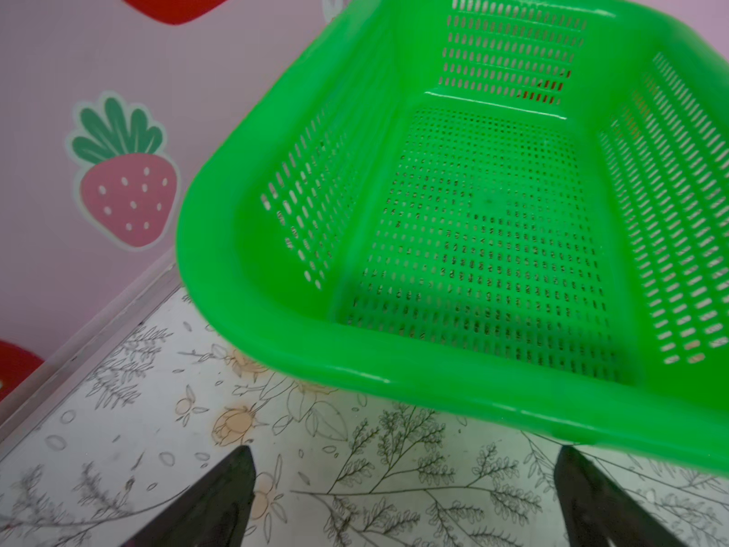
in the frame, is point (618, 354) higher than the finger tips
yes
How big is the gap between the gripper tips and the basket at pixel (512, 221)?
approximately 200 millimetres
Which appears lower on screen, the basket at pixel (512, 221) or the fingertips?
the fingertips
